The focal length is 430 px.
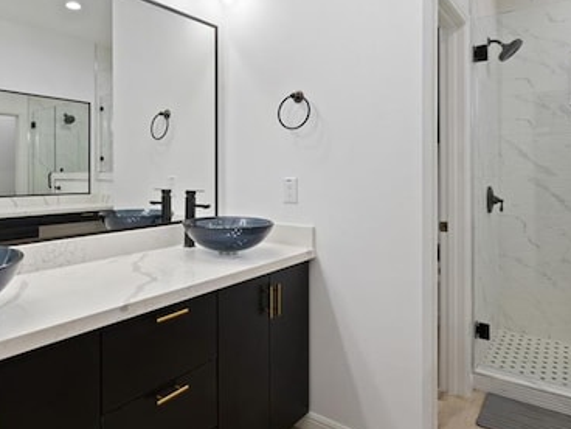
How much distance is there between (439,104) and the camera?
2.56 meters

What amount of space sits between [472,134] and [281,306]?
61.6 inches

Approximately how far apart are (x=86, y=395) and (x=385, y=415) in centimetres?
136

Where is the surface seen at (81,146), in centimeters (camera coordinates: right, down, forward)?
(-87, -29, 173)

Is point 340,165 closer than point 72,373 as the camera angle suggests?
No

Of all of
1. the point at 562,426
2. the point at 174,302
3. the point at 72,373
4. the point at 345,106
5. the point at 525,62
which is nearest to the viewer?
the point at 72,373

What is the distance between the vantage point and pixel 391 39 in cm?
186

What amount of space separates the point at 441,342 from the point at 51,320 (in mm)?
2261

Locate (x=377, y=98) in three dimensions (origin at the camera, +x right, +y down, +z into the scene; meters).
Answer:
(0.38, -0.50, 1.92)

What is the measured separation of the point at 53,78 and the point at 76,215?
57 cm

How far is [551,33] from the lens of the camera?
9.54 feet

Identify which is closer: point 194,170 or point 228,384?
point 228,384

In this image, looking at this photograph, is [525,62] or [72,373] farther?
[525,62]

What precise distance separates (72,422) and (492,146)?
9.39 ft

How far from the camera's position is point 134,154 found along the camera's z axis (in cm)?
198

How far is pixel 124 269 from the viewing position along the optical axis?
5.36 ft

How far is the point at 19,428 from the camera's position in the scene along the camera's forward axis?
0.98 m

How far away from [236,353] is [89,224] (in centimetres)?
80

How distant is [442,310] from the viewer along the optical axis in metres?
2.68

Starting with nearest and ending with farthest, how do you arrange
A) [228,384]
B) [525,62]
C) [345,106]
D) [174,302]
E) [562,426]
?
[174,302]
[228,384]
[345,106]
[562,426]
[525,62]

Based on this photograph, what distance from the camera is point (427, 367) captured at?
77.6 inches

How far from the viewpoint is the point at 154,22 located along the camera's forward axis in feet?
6.55

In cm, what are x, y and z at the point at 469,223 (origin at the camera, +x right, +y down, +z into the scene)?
(100, 3, 265)
